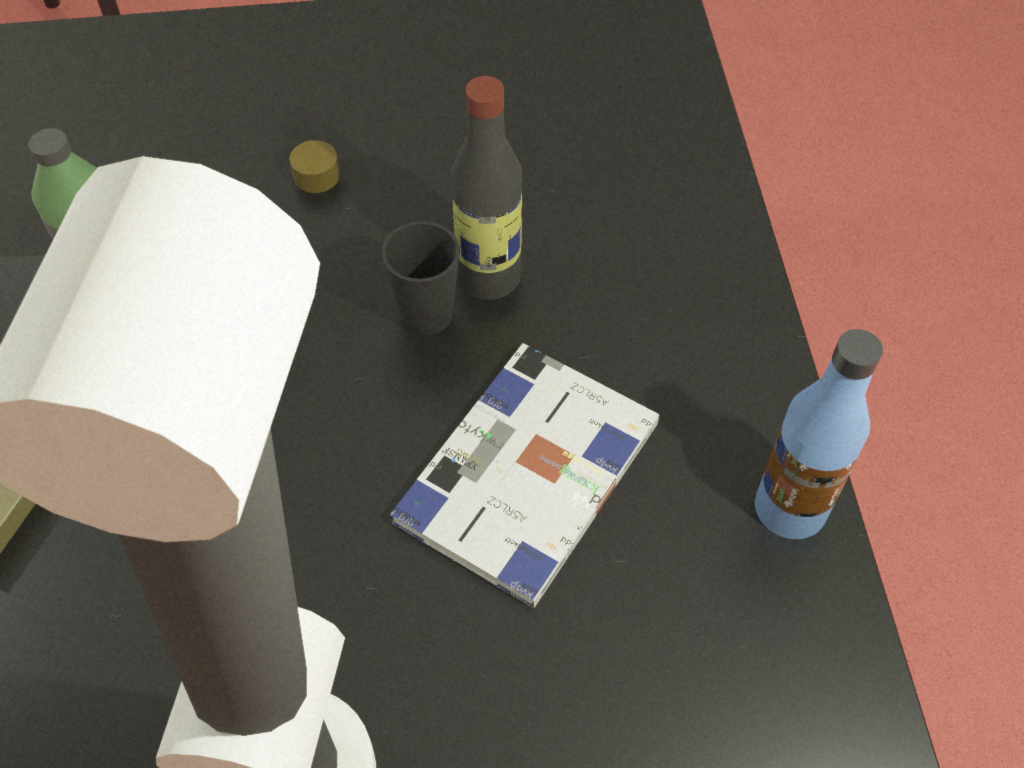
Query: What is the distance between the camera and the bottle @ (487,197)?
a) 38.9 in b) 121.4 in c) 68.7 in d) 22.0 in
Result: a
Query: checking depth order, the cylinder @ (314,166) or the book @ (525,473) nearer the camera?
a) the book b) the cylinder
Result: a
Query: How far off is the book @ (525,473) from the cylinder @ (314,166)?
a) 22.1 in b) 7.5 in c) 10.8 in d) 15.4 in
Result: d
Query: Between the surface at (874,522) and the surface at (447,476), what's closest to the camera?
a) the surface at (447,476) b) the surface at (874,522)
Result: a
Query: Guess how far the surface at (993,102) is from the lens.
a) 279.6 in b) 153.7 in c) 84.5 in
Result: c
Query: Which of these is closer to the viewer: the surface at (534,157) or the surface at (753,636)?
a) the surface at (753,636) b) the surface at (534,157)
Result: a
